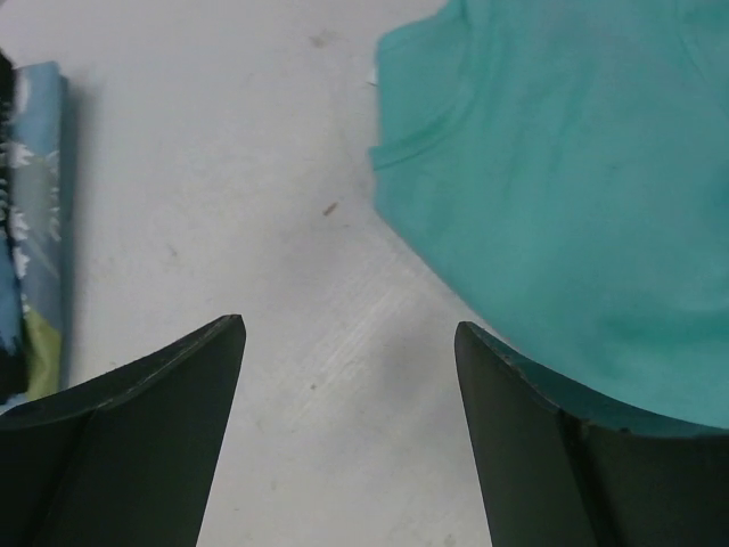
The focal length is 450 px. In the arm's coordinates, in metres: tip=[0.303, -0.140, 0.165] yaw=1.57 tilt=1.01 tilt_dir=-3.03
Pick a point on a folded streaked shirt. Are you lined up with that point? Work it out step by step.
Folded streaked shirt: pixel (32, 239)
Going straight down, the gripper lands at: (399, 330)
Gap right in the picture ≈ -0.256 m
Gap up in the picture ≈ 0.061 m
Picture right, in the arm's axes = (cos(yaw), sin(yaw)) = (cos(1.57), sin(1.57)) = (0.001, 1.000)
Picture up, in the arm's axes = (-sin(yaw), cos(yaw)) = (-1.000, 0.001)
Move = gap right · picture right + gap up · picture up = -0.256 · (0.001, 1.000) + 0.061 · (-1.000, 0.001) = (-0.061, -0.256) m
New position = tip + move = (0.303, -0.140) + (-0.061, -0.256) = (0.242, -0.396) m
Distance to move = √((-0.061)² + (-0.256)²) = 0.263 m
Lined up (within 0.02 m)? 0.263 ≥ 0.02, so no
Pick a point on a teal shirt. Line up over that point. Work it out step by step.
Teal shirt: pixel (570, 194)
Going straight down, the gripper lands at: (399, 330)
Gap right in the picture ≈ 0.111 m
Gap up in the picture ≈ 0.088 m
Picture right, in the arm's axes = (cos(yaw), sin(yaw)) = (cos(1.57), sin(1.57)) = (0.001, 1.000)
Picture up, in the arm's axes = (-sin(yaw), cos(yaw)) = (-1.000, 0.001)
Move = gap right · picture right + gap up · picture up = 0.111 · (0.001, 1.000) + 0.088 · (-1.000, 0.001) = (-0.088, 0.111) m
New position = tip + move = (0.303, -0.140) + (-0.088, 0.111) = (0.215, -0.029) m
Distance to move = √((-0.088)² + 0.111²) = 0.142 m
Lined up to begin with (within 0.02 m)? 0.142 ≥ 0.02, so no
